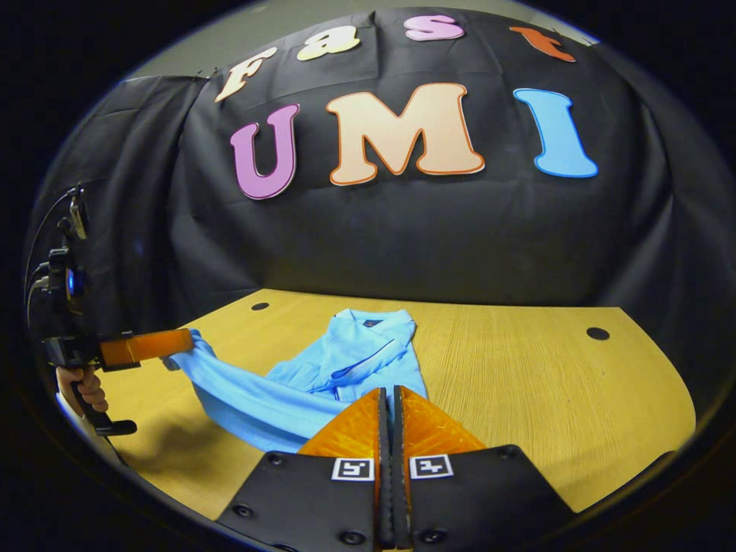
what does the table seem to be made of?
it looks like wood or a wood-grain laminate.

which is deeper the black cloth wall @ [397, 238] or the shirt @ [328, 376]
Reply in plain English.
It would be the black cloth wall.

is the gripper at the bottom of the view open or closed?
it looks closed, or very nearly, with its two fingers side by side.

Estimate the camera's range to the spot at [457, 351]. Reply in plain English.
The depth is 37.9 cm.

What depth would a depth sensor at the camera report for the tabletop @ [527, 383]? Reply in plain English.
The depth is 25.9 cm.

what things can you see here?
blue shirt, table, two grippers, a hand, colourful letters, black curtain

